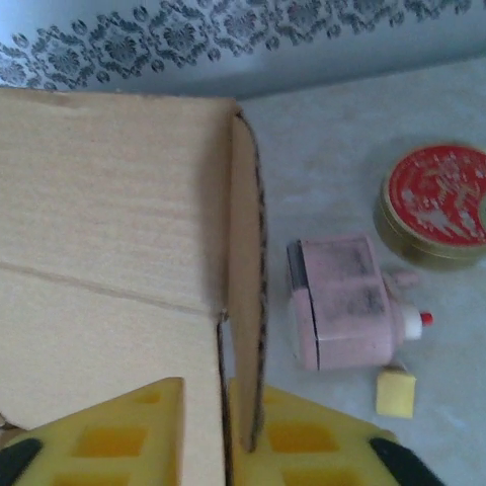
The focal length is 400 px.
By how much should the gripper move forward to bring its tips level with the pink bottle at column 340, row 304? 14.6 centimetres
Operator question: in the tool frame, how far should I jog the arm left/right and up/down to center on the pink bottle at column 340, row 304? right 8.9 centimetres, down 7.3 centimetres
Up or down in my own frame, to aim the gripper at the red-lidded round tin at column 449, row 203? down
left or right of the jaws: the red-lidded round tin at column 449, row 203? right
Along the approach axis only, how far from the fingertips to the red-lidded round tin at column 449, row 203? 20.8 centimetres
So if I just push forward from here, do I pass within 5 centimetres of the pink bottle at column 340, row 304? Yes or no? no
